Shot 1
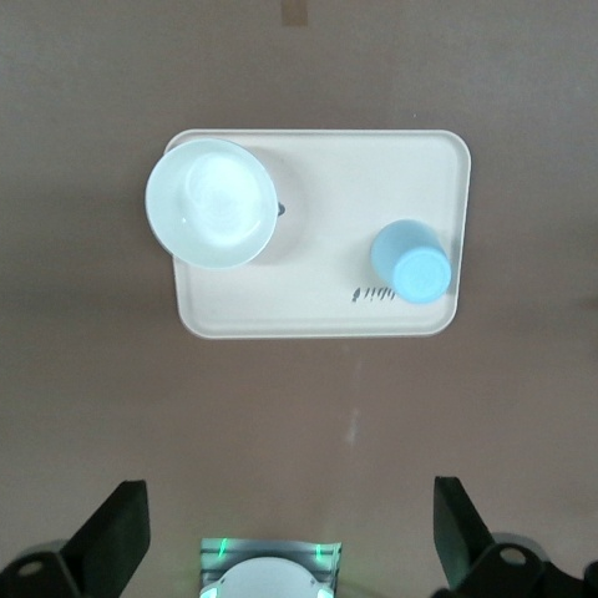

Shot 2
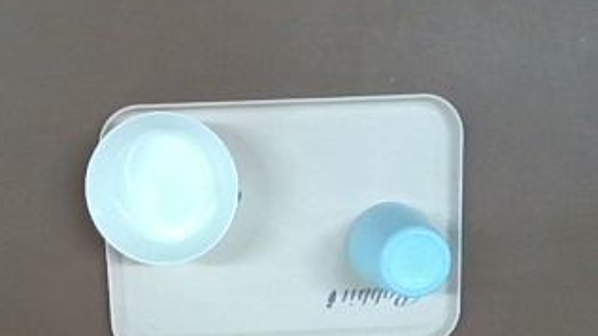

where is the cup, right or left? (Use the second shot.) right
